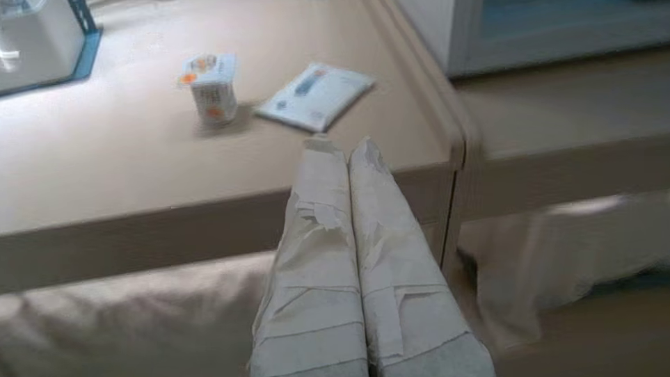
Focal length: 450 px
Question: At what distance from the camera does point <67, 5> appear?
A: 100 cm
B: 29 cm
C: 44 cm
D: 66 cm
Answer: D

Question: between point <566, 191> and point <24, 364> which is further from camera
A: point <566, 191>
B: point <24, 364>
Answer: B

Question: depth of point <9, 227>
A: 42 cm
B: 26 cm
C: 17 cm
Answer: A

Question: Camera-to-point <640, 376> range?
A: 166 cm
B: 97 cm
Answer: B

Question: Please determine how far apart point <67, 5> and point <9, 227> are.
A: 78 cm
B: 21 cm
C: 41 cm
Answer: C

